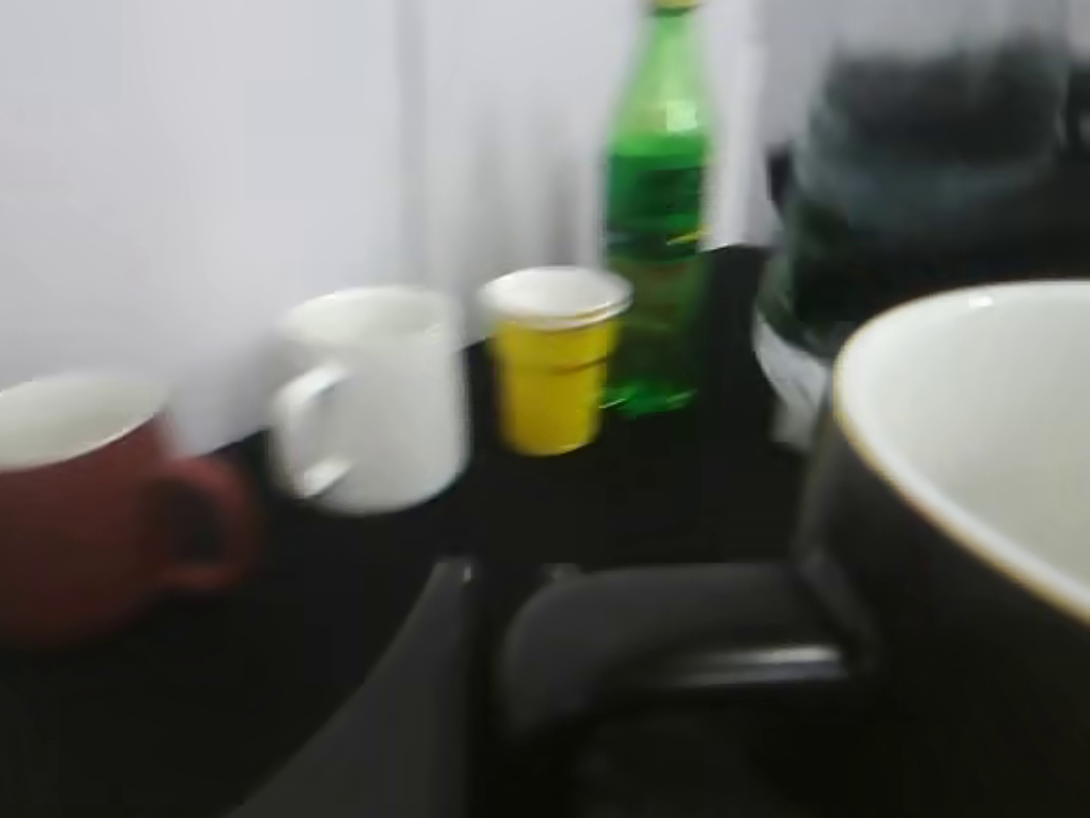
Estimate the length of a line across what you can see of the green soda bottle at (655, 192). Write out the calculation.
True size ≈ 5.6 cm
Opposite edges: (606, 191), (703, 193)
Apparent size = √((703 - 606)² + (193 - 191)²) = 97 px
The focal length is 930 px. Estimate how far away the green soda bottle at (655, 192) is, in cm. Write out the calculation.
Distance = focal length · true size / apparent size = 930 · 5.6 / 97 = 53.7 cm
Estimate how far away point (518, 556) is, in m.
0.461
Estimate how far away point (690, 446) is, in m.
0.560
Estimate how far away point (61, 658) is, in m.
0.404
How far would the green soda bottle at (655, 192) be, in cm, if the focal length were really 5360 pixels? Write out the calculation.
Distance = focal length · true size / apparent size = 5360 · 5.6 / 97 = 309.4 cm
